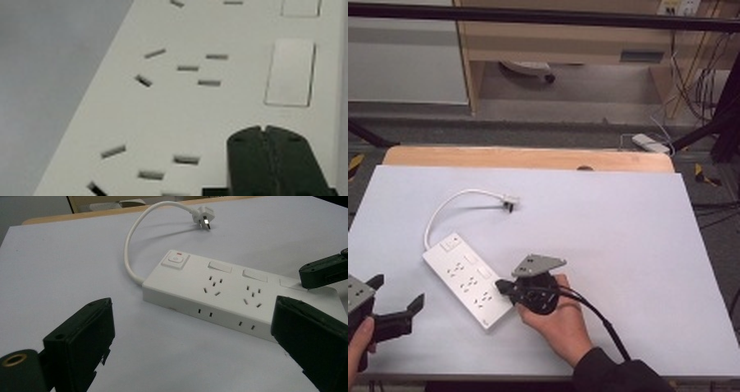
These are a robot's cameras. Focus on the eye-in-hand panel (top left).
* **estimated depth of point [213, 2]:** 17.5 cm.
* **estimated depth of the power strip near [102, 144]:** 13.8 cm.
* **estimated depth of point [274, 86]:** 13.6 cm.
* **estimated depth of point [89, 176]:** 13.0 cm.
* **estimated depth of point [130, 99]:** 14.8 cm.
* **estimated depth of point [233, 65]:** 14.8 cm.
